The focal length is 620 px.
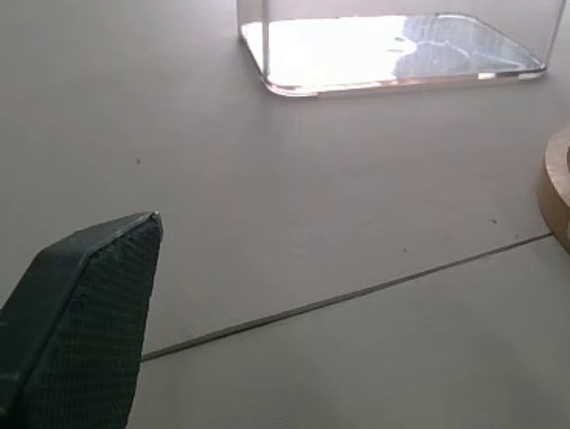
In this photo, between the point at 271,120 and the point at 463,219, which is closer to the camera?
the point at 463,219

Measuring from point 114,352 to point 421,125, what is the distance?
0.737 feet

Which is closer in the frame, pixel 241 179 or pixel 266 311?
pixel 266 311

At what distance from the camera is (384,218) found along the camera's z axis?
0.212 metres

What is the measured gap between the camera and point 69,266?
7.4 centimetres

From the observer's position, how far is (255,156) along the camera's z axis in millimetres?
250

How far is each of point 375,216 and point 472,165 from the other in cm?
5.9

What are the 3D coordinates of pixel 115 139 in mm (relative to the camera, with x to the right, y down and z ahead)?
(-71, -32, 260)

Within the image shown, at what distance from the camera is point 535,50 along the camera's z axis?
0.333 metres

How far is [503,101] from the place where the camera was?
305 mm

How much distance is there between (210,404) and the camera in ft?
0.474

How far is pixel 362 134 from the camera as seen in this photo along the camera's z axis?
26.8cm

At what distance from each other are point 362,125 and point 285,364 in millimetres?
148

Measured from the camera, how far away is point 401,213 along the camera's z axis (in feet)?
0.702

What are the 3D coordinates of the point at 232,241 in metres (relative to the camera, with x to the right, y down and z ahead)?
(-0.017, 0.009, 0.199)

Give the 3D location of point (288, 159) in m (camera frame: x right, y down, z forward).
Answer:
(0.001, -0.022, 0.247)

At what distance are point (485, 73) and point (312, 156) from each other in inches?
5.46

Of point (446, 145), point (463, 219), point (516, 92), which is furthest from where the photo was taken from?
point (516, 92)

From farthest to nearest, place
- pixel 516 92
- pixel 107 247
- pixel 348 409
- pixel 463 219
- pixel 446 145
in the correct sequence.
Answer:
pixel 516 92
pixel 446 145
pixel 463 219
pixel 348 409
pixel 107 247

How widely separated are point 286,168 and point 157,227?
14.4 centimetres

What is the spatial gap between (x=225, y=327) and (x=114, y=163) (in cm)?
10.4

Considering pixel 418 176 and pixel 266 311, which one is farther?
pixel 418 176

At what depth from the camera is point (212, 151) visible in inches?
9.95
